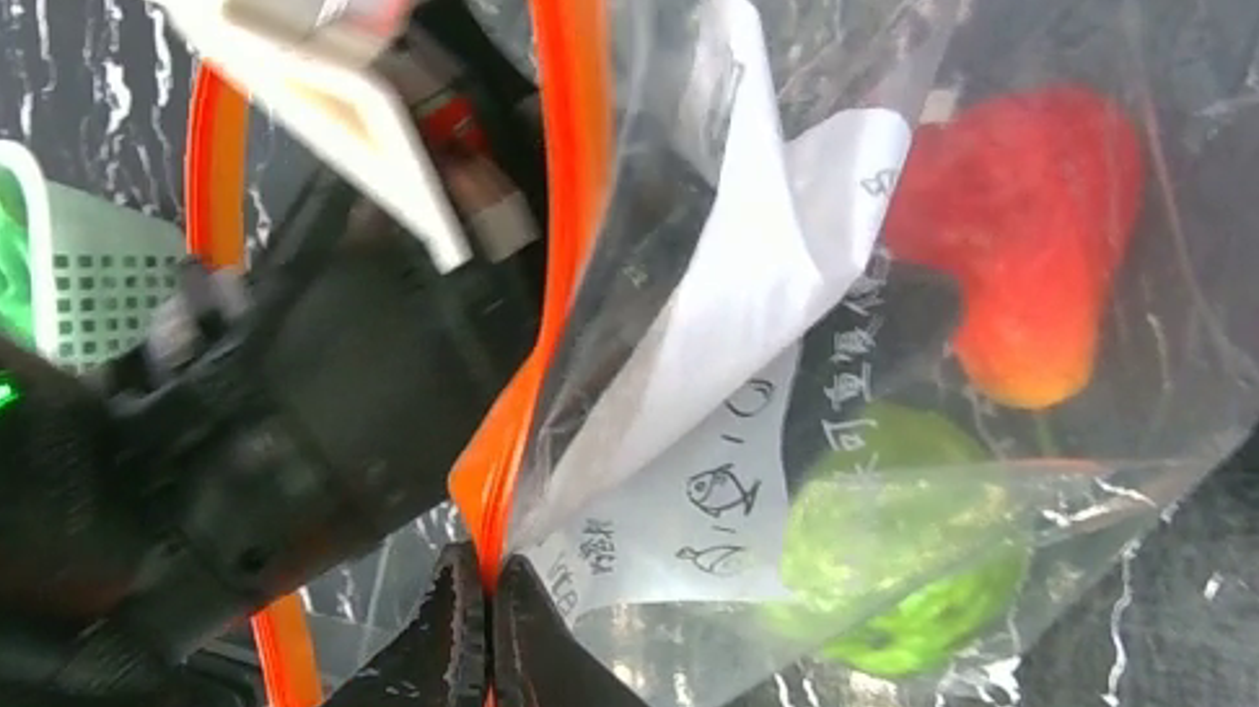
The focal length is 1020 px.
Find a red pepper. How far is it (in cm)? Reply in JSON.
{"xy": [1019, 195], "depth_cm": 27.4}
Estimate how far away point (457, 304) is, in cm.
17.3
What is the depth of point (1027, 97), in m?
0.271
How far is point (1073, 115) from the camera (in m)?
0.266
